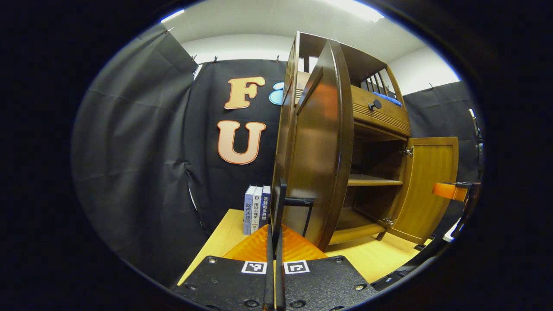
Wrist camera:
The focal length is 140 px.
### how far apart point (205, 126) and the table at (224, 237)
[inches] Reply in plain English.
A straight line from point (205, 126) to the table at (224, 237) would be 32.4 inches long.

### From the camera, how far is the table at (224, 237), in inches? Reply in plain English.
The estimated depth of the table at (224, 237) from the camera is 19.5 inches.

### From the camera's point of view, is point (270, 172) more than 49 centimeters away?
Yes.

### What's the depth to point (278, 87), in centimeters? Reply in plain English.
Point (278, 87) appears at a camera distance of 87.3 centimeters.

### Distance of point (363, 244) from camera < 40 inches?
Yes.

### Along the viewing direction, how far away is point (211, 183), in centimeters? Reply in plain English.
The z-distance from the camera to point (211, 183) is 91.6 centimeters.

